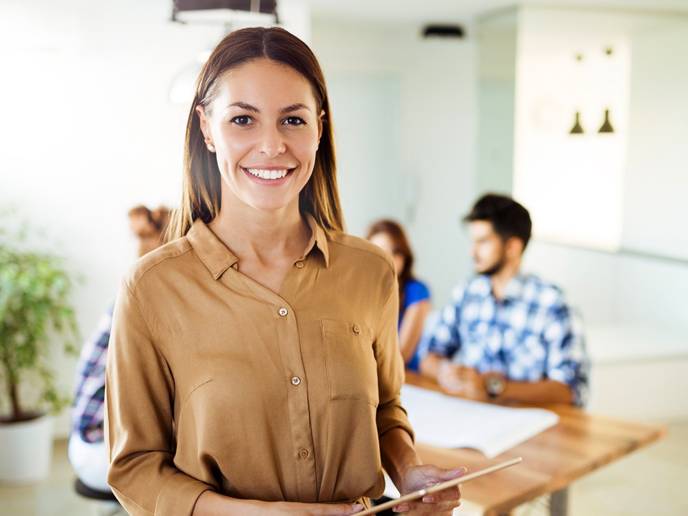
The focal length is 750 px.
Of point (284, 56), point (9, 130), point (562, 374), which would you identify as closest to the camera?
point (284, 56)

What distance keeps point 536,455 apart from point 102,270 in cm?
298

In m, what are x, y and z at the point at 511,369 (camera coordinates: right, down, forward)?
(0.58, 0.39, 2.61)

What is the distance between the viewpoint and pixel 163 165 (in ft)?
13.7

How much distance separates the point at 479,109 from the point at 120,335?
4.55 m

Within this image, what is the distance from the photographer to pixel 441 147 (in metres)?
5.84

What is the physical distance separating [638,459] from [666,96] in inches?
86.3

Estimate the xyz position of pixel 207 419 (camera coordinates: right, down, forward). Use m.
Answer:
(-0.19, 0.22, 1.02)

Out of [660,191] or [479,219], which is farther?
[660,191]

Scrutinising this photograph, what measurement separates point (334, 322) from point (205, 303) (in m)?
0.19

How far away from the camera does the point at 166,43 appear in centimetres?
412

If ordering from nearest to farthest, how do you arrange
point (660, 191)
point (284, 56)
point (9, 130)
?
point (284, 56) < point (9, 130) < point (660, 191)

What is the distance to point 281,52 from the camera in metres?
1.03

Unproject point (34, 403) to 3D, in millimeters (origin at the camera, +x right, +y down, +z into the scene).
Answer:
(-1704, 801, 4121)

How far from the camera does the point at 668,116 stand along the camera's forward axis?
459 cm

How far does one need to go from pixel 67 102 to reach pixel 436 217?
2948mm

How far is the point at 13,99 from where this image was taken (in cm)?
394

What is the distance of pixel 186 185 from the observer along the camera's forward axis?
45.4 inches

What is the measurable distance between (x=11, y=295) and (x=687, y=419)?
12.6ft

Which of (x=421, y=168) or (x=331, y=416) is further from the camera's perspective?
(x=421, y=168)

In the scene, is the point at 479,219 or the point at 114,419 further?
the point at 479,219

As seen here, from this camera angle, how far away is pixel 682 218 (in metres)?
4.63

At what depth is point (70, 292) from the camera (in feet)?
13.6
